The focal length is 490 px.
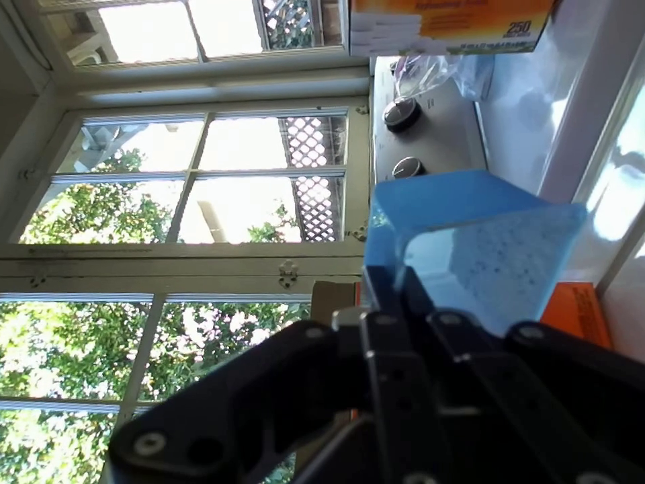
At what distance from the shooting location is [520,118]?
0.593 m

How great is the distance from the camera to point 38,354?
1142 millimetres

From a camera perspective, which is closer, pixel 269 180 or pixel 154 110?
pixel 269 180

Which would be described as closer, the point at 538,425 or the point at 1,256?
the point at 538,425

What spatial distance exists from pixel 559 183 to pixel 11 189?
1492 mm

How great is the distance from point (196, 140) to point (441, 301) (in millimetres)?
1435

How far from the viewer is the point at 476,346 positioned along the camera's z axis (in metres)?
0.116

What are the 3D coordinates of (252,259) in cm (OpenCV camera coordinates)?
(-16.3, 4.1, 113.1)

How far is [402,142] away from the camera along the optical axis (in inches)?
34.71

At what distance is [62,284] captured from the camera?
1.161m

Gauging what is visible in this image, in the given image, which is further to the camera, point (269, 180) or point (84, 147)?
point (84, 147)

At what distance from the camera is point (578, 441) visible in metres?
0.079

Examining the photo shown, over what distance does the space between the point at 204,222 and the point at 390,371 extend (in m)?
1.239

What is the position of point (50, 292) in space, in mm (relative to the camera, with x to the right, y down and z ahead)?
(-656, 121, 1154)

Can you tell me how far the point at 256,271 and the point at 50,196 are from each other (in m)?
0.768

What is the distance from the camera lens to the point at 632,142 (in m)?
0.336

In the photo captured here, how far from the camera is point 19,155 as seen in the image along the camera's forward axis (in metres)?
1.475

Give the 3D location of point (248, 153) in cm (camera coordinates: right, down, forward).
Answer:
(-22.0, -26.1, 144.7)

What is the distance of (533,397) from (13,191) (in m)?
1.671

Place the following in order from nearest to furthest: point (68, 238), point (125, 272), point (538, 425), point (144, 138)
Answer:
point (538, 425)
point (125, 272)
point (68, 238)
point (144, 138)

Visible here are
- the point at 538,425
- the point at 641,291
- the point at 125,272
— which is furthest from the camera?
the point at 125,272

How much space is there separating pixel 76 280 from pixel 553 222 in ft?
3.963

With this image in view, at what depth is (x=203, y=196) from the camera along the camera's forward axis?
134.0cm
